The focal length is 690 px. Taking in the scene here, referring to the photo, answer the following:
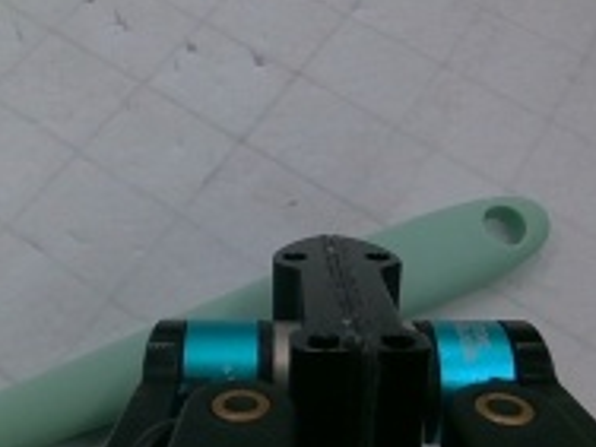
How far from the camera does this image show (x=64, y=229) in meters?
0.120

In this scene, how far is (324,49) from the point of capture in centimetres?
14.4

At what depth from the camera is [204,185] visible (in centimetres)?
12.6

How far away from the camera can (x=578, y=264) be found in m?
0.125

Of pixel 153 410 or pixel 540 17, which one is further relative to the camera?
pixel 540 17

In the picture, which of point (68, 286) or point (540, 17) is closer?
point (68, 286)

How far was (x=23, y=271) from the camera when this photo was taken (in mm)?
115

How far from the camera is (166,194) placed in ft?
0.409

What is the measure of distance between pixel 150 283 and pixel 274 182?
0.098 ft

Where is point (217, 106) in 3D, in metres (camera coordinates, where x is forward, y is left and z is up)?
(0.135, 0.016, 0.023)

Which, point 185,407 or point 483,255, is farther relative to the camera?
point 483,255

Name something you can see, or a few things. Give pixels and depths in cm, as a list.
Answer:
- spatula (68,391): 9.3 cm

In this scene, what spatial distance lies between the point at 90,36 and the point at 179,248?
5.2cm

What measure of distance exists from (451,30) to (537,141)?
3.1cm

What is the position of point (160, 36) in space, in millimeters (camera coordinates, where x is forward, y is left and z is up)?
(142, 29, 38)

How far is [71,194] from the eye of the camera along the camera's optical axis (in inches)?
4.84

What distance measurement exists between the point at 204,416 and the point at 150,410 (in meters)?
0.011

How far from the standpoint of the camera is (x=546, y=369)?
0.077 metres
